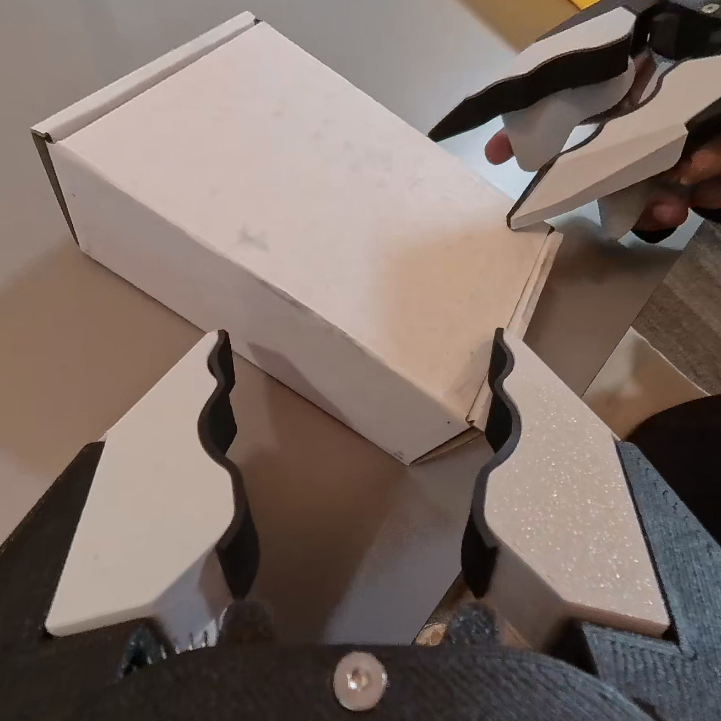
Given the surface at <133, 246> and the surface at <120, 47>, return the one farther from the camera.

The surface at <120, 47>.

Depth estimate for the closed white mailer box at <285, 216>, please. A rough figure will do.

0.15 metres.

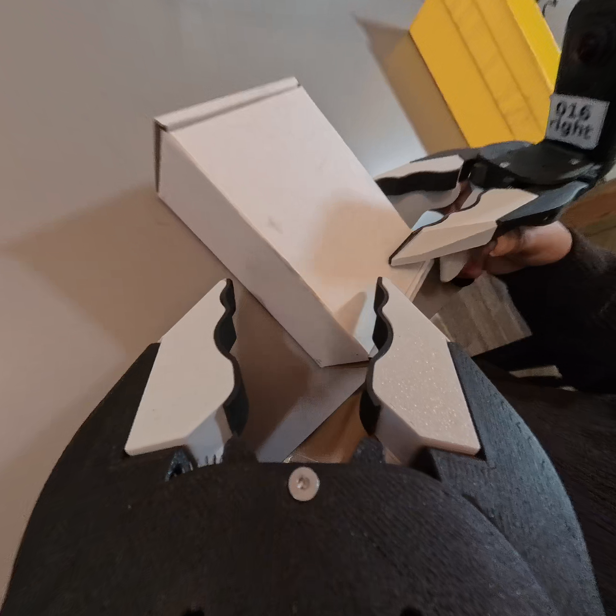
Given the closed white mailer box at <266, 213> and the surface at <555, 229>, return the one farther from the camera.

The surface at <555, 229>.

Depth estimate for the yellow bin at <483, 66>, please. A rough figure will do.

0.36 metres.

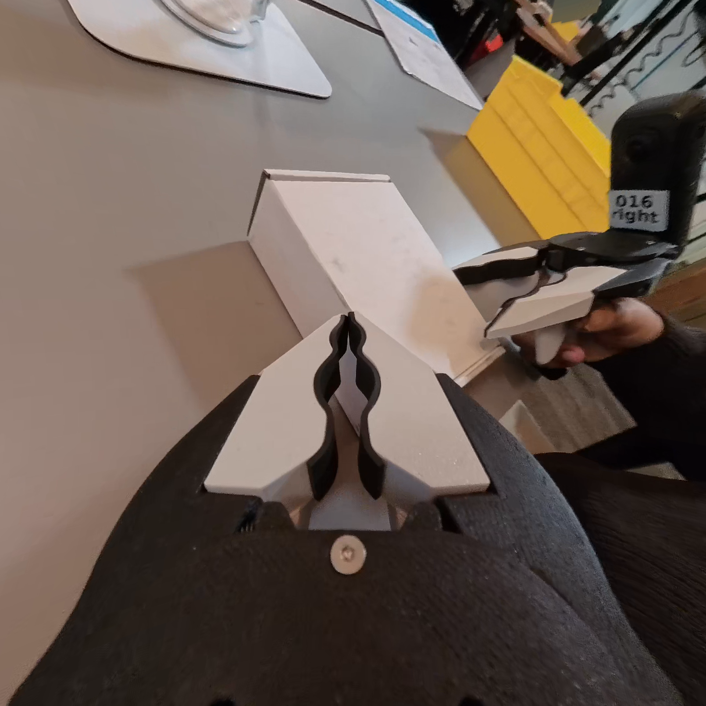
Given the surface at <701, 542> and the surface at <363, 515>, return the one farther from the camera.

The surface at <701, 542>.

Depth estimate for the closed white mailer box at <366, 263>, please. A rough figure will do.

0.17 metres.

